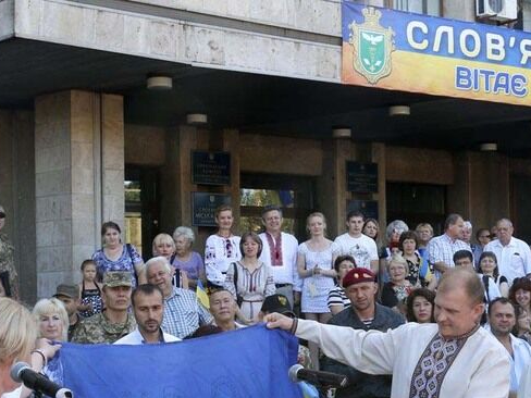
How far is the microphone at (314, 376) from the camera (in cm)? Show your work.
Edge pixels: (289, 370), (345, 384)
Real size parallel to the image plane: about 27.1 cm
Apparent size = sqrt((345 - 289)^2 + (384 - 370)^2) = 58 px
Focal length: about 1050 px
Depth = focal length * real size / apparent size = 1050 * 27.1 / 58 = 490.6 cm
